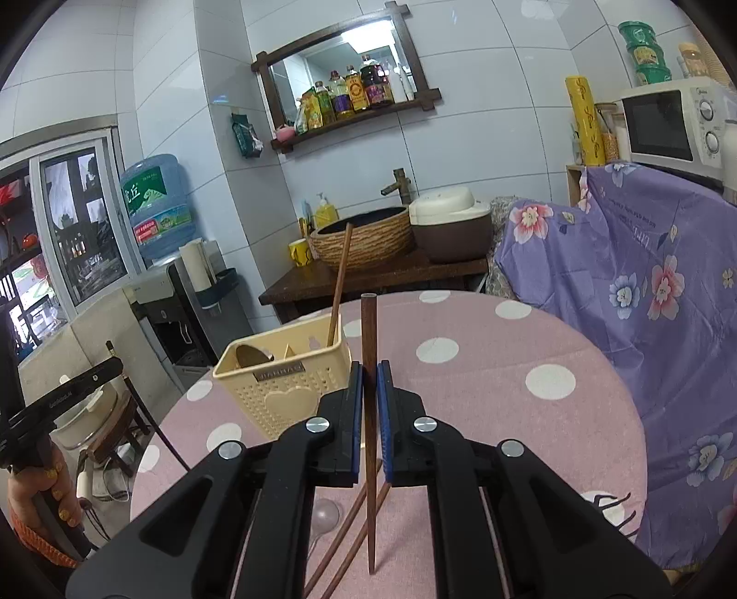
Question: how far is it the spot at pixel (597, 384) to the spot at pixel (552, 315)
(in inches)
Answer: approx 7.1 inches

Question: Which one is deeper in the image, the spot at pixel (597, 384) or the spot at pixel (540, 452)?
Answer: My answer is the spot at pixel (597, 384).

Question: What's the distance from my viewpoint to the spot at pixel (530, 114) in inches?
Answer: The depth is 33.6 inches.

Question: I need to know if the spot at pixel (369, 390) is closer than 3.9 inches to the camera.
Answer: No

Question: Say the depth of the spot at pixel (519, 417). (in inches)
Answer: It's about 11.0 inches away.

